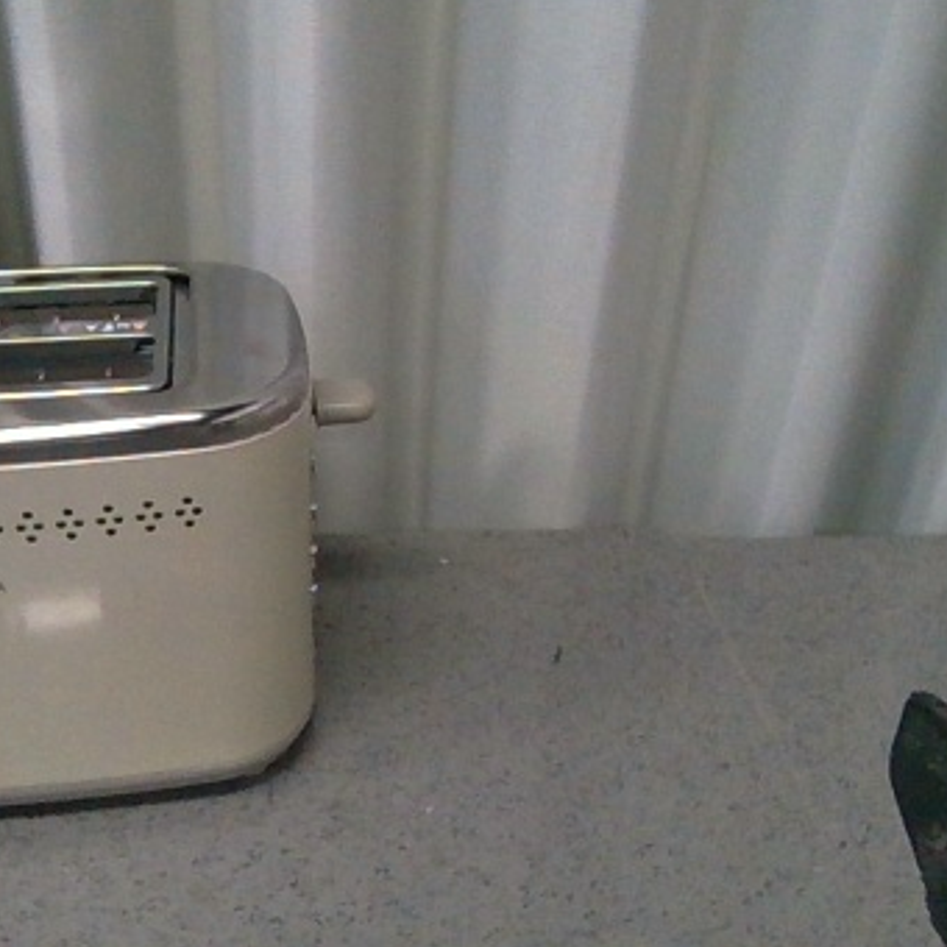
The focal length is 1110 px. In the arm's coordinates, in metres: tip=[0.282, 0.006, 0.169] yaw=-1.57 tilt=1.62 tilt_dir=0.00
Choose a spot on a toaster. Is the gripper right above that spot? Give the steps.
Toaster: pixel (4, 486)
Going straight down, the gripper lands: below the picture
Offset right in the picture ≈ -0.116 m
Offset up in the picture ≈ 0.240 m
Picture right, in the arm's axes = (cos(yaw), sin(yaw)) = (cos(-1.57), sin(-1.57)) = (0.001, -1.000)
Picture up, in the arm's axes = (-sin(yaw), cos(yaw)) = (1.000, 0.001)
Move = offset right × picture right + offset up × picture up = -0.116 × (0.001, -1.000) + 0.240 × (1.000, 0.001) = (0.240, 0.116) m
Target = tip + move = (0.282, 0.006) + (0.240, 0.116) = (0.522, 0.122) m
Distance to move = √(0.240² + 0.116²) = 0.267 m
Lined up (within 0.02 m)? 0.267 ≥ 0.02, so no
